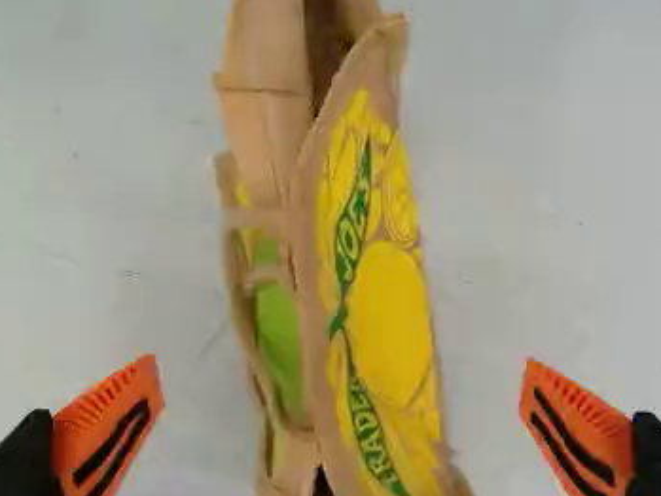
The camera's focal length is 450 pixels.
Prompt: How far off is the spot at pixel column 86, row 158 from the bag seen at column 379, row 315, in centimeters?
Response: 41 cm

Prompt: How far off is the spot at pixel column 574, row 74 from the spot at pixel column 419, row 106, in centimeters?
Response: 19 cm

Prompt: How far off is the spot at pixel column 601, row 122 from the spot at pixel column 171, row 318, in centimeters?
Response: 58 cm

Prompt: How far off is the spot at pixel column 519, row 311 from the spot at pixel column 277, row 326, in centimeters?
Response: 31 cm

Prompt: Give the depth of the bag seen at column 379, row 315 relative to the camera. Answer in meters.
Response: 0.41 m

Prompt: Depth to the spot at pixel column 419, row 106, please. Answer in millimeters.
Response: 554 mm

